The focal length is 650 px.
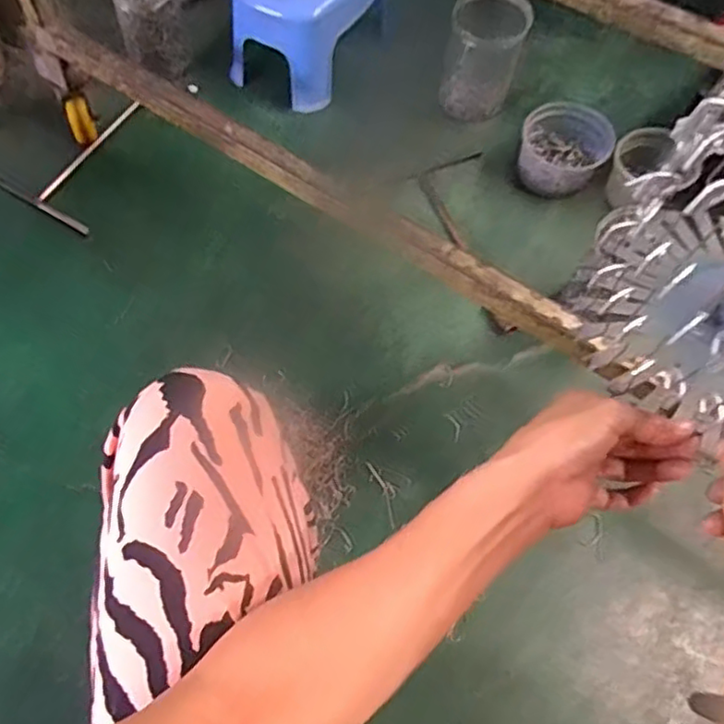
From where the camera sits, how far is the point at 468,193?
0.949 meters

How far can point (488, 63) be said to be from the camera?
967 mm

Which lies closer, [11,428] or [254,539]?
[254,539]

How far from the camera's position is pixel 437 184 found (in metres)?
0.955

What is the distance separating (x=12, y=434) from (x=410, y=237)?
0.528 meters

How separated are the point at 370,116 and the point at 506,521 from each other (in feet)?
2.745

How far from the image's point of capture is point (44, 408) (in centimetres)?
76.3

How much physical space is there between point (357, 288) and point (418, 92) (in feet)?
1.160

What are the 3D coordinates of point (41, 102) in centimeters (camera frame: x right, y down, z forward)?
(-56.2, -45.2, 110.2)

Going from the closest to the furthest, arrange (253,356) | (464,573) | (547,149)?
(464,573), (253,356), (547,149)

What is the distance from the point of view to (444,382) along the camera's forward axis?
0.818 metres

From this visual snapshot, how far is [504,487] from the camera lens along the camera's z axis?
0.377 m

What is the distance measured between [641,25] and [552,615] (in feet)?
2.434

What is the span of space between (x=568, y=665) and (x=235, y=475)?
0.494 meters

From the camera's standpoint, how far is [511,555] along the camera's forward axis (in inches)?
14.90

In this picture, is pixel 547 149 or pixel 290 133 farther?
pixel 290 133

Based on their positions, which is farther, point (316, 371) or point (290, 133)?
point (290, 133)

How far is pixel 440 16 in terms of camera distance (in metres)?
1.004

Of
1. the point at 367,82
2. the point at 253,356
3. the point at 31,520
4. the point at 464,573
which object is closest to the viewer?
the point at 464,573

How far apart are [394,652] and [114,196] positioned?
81.0cm

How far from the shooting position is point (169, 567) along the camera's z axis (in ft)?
1.134

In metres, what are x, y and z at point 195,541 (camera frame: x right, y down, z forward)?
(-0.094, 0.102, 0.350)

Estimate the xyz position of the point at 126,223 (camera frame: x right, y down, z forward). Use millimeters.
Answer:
(-339, -197, 906)
